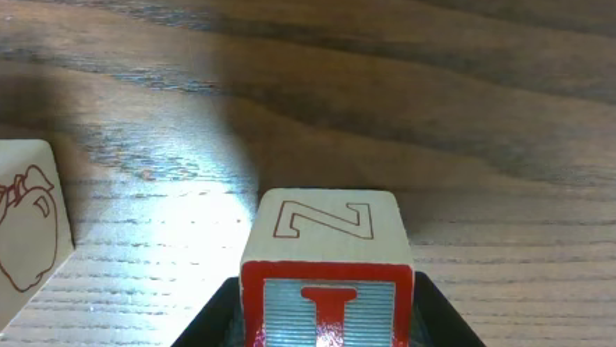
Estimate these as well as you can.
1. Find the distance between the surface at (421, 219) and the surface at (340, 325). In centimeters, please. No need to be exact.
roughly 4 cm
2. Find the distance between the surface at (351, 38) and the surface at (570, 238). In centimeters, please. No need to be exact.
roughly 7 cm
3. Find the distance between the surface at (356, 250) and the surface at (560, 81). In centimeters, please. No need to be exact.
roughly 6 cm
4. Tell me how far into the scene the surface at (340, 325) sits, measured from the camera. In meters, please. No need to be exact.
roughly 0.08 m
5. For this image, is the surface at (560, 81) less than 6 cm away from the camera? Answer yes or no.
no
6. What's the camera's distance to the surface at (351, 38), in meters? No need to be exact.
roughly 0.09 m
